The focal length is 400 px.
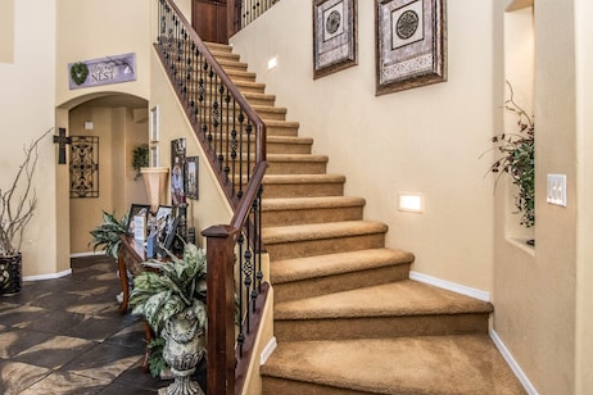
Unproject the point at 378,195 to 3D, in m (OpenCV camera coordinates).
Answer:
(0.68, -0.03, 3.48)

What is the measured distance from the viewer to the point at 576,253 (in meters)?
1.62

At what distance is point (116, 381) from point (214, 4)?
6.57m

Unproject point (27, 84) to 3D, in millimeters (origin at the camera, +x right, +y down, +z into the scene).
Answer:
(-3397, -1432, 4621)

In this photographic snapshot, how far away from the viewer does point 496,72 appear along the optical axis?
8.44ft

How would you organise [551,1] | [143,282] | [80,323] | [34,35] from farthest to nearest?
[34,35] > [80,323] > [143,282] > [551,1]

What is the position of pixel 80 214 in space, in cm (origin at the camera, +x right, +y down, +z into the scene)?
(-361, 29, 632)

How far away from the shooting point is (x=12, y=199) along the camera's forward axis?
4684mm

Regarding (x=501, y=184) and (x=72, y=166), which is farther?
(x=72, y=166)

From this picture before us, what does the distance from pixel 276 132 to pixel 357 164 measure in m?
1.05

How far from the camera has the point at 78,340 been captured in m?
3.13

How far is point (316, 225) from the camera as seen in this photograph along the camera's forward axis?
326 centimetres

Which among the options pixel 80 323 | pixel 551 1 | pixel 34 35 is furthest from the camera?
pixel 34 35

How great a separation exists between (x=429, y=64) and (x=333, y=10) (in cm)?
137

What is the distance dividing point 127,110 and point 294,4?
3626 millimetres

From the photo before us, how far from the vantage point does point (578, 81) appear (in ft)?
5.22

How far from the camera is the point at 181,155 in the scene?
11.4 ft

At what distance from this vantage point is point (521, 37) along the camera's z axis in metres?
2.39

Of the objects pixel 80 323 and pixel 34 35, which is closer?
pixel 80 323

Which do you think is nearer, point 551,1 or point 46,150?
point 551,1

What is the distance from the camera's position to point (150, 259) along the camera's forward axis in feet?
8.55

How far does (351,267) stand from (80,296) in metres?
3.18

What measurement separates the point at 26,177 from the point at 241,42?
3438 millimetres
